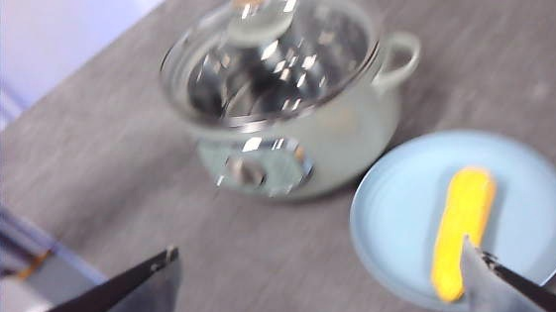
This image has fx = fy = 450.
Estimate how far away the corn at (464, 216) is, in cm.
42.7
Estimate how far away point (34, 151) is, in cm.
69.8
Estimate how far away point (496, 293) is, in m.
0.11
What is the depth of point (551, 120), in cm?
48.4
